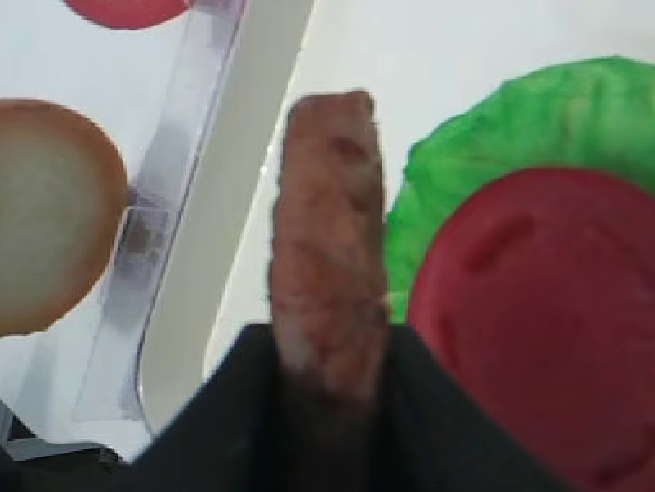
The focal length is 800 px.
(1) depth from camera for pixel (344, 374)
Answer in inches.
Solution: Somewhere near 3.8 inches.
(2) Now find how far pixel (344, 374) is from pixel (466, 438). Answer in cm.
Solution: 1.7 centimetres or so.
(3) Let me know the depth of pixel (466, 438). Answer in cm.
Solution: The depth is 8.6 centimetres.
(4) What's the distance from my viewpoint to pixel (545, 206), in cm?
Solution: Depth: 19.1 centimetres.
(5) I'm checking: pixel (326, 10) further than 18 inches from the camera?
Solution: No.
